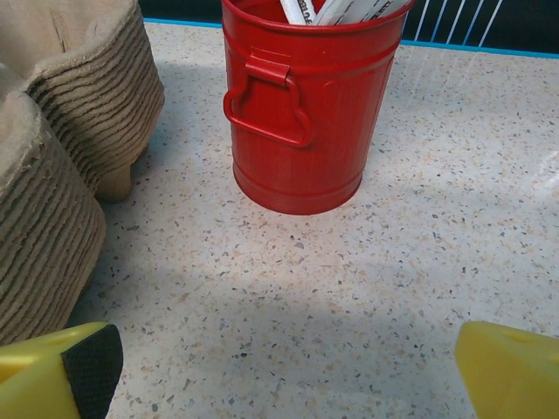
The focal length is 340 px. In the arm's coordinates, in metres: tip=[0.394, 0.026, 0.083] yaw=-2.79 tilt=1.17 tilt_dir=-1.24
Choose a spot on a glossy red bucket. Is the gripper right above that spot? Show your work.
Glossy red bucket: pixel (306, 113)
Going straight down, the gripper lands at: (279, 402)
Error right in the picture ≈ 0.010 m
Error up in the picture ≈ 0.100 m
Picture right, in the arm's axes = (cos(yaw), sin(yaw)) = (cos(-2.79), sin(-2.79)) = (-0.939, -0.344)
Picture up, in the arm's axes = (-sin(yaw), cos(yaw)) = (0.344, -0.939)
Move = error right × picture right + error up × picture up = 0.010 × (-0.939, -0.344) + 0.100 × (0.344, -0.939) = (0.025, -0.097) m
Goal = tip + move = (0.394, 0.026) + (0.025, -0.097) = (0.419, -0.071) m
Length of the move = √(0.025² + (-0.097)²) = 0.100 m
Lined up (within 0.02 m)? 0.100 ≥ 0.02, so no
